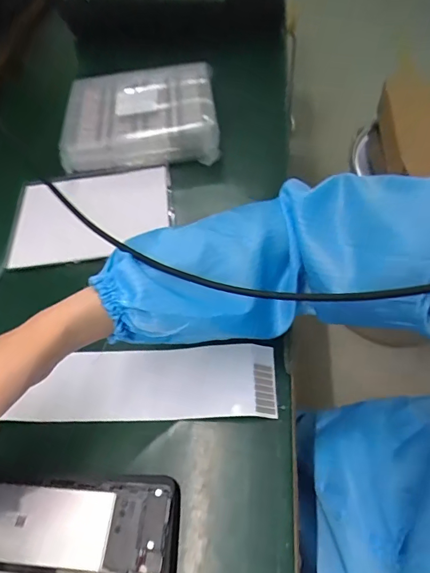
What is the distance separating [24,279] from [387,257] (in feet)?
1.31

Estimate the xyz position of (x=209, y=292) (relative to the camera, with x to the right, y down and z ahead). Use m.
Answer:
(-0.004, 0.005, 0.322)

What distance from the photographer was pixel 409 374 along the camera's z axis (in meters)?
0.55

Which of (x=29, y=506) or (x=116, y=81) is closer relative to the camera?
(x=29, y=506)

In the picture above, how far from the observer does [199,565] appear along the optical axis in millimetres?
327

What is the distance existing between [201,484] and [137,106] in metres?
0.50

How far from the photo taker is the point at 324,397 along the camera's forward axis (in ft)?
1.96

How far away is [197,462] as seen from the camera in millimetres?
369

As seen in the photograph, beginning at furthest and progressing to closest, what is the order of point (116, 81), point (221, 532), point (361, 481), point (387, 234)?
point (116, 81) → point (361, 481) → point (221, 532) → point (387, 234)

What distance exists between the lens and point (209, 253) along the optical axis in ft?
1.12

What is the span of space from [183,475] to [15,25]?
3.410 feet

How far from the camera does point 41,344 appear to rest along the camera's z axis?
295mm

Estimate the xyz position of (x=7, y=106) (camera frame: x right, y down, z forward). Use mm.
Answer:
(-475, -410, 957)

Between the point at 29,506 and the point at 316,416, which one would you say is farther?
the point at 316,416

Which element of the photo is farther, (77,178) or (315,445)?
(77,178)

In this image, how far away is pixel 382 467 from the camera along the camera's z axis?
1.559ft

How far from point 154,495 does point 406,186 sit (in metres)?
0.30

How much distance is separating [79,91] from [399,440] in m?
0.67

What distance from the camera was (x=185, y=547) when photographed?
33.4cm

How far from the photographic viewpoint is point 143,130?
0.58m

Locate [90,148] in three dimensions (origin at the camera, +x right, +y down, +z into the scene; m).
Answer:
(-0.169, -0.188, 0.569)

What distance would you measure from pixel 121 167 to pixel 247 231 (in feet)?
1.01

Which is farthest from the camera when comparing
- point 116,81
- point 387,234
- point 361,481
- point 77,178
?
point 116,81
